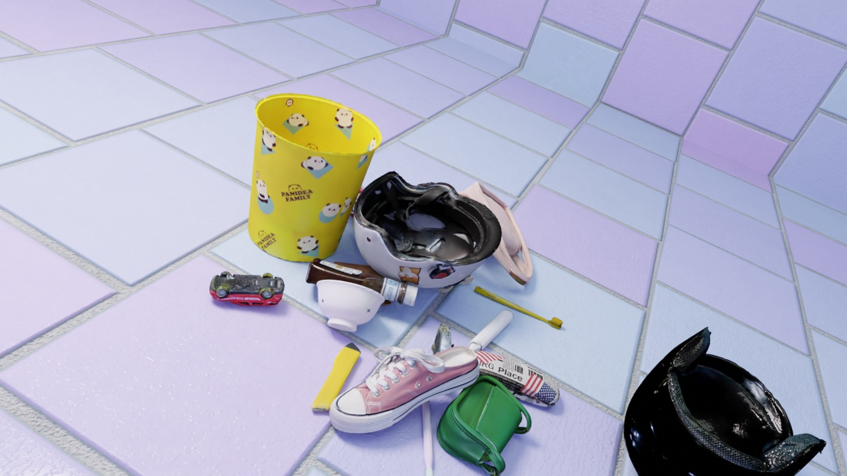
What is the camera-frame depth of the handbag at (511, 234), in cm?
133.4
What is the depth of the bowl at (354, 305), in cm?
102.2
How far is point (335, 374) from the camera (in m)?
0.928
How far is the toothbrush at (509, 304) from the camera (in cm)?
123.6
